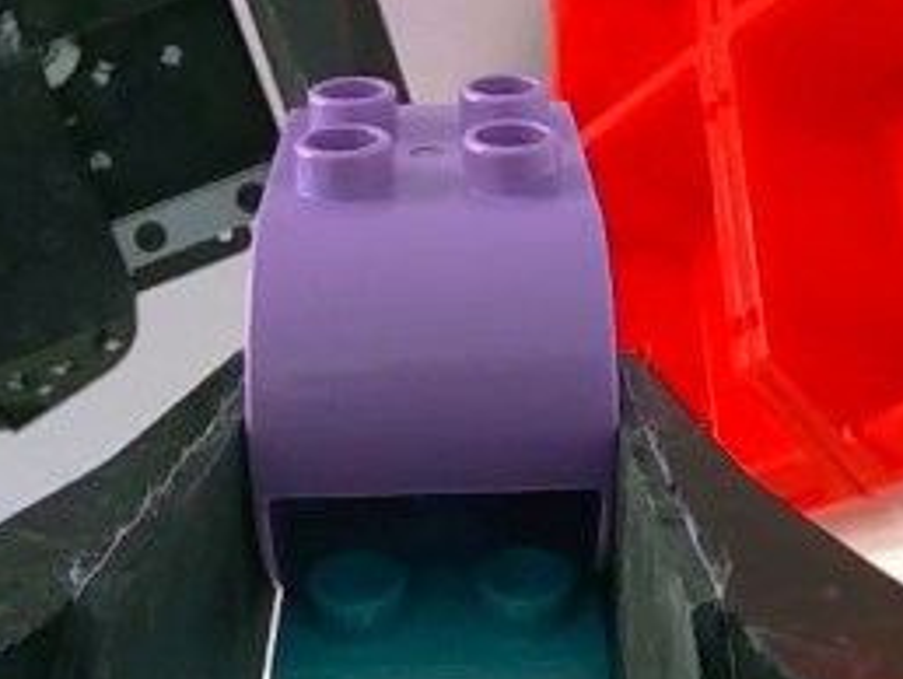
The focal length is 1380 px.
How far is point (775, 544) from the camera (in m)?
0.091
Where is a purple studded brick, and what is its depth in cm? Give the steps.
Pixel: (432, 285)
Edges: (248, 326), (612, 302)
Apparent span = √((612 - 248)² + (326 - 302)²) = 365 px
True span ≈ 3.2 cm
Distance from the camera = focal length × true span / apparent span = 1380 × 3.2 / 365 = 12.1 cm
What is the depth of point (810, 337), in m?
0.482
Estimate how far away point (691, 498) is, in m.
0.099
